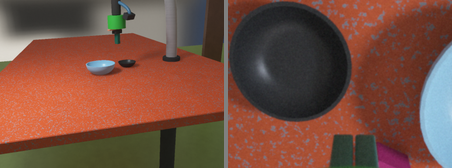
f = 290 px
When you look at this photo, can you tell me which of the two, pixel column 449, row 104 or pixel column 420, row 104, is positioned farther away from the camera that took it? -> Pixel column 449, row 104.
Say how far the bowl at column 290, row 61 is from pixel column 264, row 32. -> About 29 mm.
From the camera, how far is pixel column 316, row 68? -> About 232 mm.
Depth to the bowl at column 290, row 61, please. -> About 232 mm.
